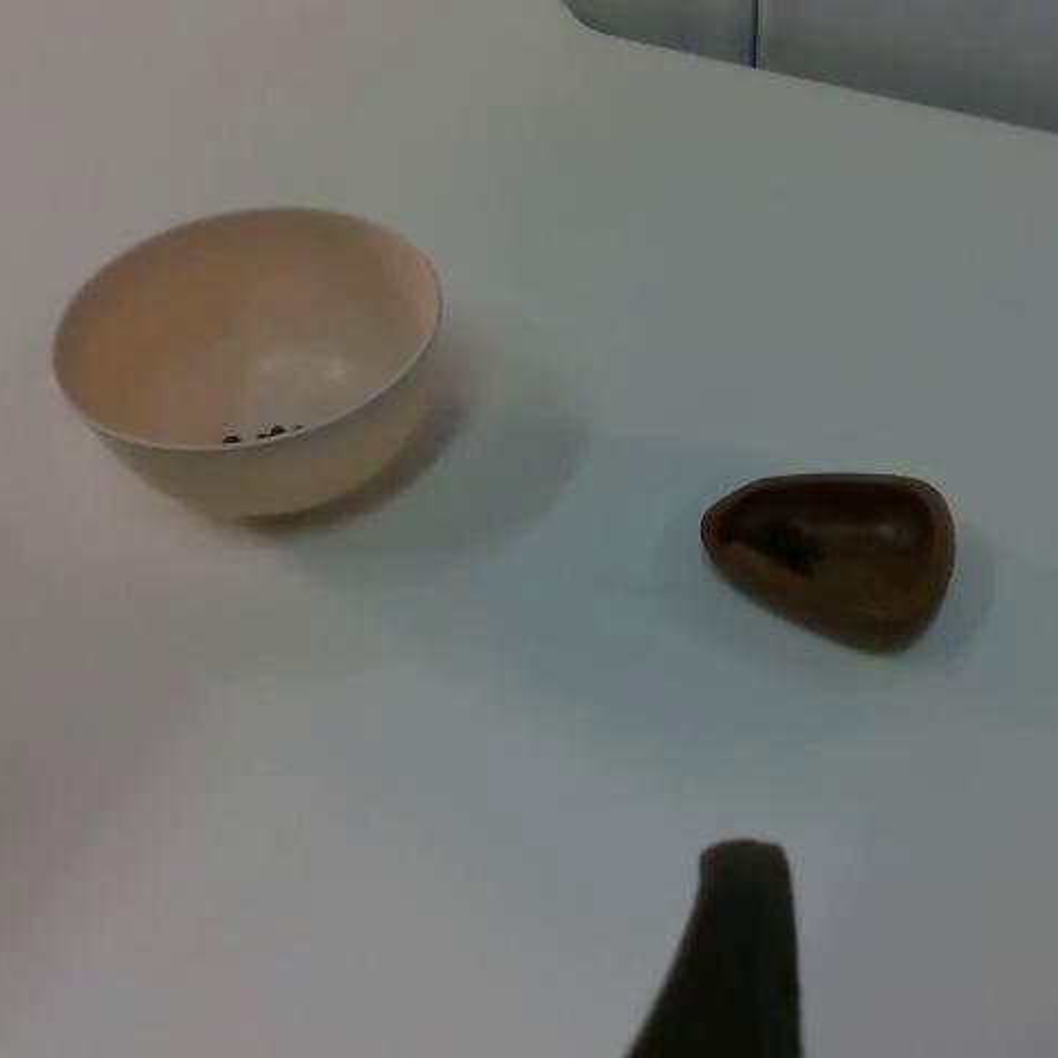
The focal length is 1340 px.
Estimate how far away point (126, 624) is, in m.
0.504
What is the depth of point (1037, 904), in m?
0.425
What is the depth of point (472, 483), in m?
0.551
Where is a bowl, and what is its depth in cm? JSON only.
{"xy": [245, 358], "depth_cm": 58.2}
